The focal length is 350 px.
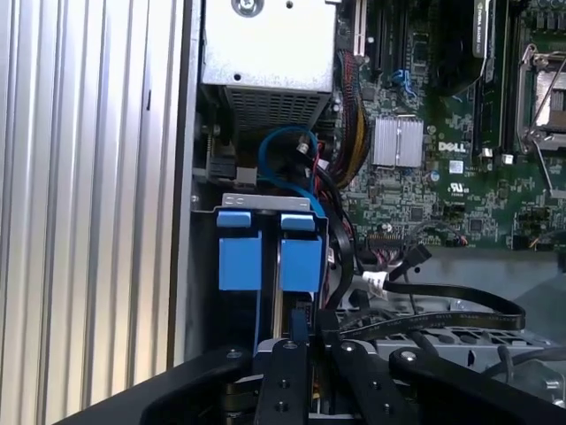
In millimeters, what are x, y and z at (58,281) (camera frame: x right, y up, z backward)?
(-206, -59, -317)

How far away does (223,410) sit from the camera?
0.333 ft

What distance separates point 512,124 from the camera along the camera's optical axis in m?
0.315

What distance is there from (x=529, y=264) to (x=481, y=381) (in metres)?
0.310

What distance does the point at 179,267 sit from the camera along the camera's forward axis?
16.0 cm

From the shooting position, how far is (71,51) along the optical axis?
0.317m

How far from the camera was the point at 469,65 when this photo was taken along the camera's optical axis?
25.0 centimetres

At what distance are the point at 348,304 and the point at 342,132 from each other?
144mm

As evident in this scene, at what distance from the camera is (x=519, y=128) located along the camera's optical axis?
0.320 m

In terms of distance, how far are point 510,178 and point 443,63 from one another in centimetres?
12.8

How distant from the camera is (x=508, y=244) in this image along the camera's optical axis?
1.069 ft

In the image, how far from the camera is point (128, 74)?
321mm

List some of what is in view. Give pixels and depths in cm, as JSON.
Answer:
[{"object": "motherboard", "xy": [459, 151], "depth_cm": 31.9}]

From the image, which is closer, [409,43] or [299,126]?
[299,126]

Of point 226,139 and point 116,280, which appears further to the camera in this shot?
point 116,280

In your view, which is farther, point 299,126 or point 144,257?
point 144,257

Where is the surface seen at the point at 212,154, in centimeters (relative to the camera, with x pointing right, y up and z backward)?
(-3.8, 3.3, -18.9)

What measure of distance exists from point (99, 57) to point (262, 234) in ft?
0.860
